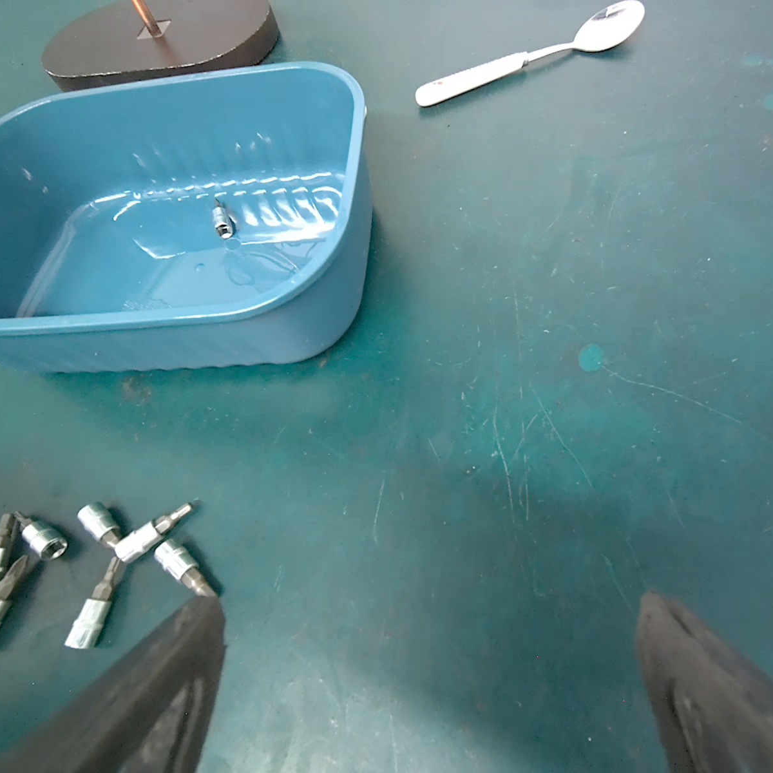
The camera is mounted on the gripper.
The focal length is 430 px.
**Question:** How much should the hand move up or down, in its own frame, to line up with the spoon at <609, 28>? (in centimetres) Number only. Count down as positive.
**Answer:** -16.8

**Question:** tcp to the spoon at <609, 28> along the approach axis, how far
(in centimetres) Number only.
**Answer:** 36.2

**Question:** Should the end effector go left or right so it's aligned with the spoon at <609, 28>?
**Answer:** right

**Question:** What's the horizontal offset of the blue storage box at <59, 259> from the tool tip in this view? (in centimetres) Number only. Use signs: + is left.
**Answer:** 25.7

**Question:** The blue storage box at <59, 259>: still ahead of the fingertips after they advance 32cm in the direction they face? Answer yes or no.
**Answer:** no

